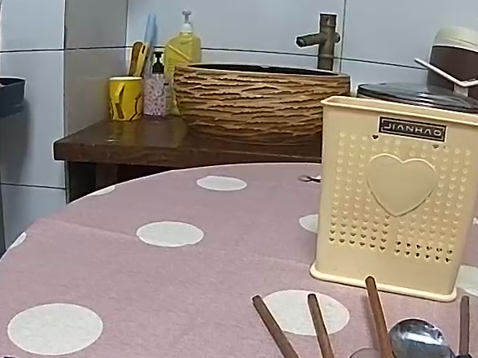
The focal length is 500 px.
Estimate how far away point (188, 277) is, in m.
0.434
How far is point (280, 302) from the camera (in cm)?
40.0
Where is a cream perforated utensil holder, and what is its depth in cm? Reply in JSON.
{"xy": [403, 169], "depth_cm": 38.6}
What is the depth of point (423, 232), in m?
0.398
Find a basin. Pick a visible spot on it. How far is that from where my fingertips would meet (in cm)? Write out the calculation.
Where the fingertips would meet: pixel (232, 346), depth ~ 13.1 cm
Basin: pixel (249, 102), depth ~ 93.2 cm
Forward = object depth - fingertip depth = 93.2 - 13.1 = 80.1 cm
Right of the fingertips ~ 3.1 cm
Down from the fingertips ~ -24.7 cm
Straight-line distance = sqrt(forward**2 + right**2 + down**2) = sqrt(80.1**2 + 3.1**2 + (-24.7)**2) = 83.9 cm
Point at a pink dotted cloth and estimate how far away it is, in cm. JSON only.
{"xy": [122, 298], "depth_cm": 39.4}
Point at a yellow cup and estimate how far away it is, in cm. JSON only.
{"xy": [122, 88], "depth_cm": 118.6}
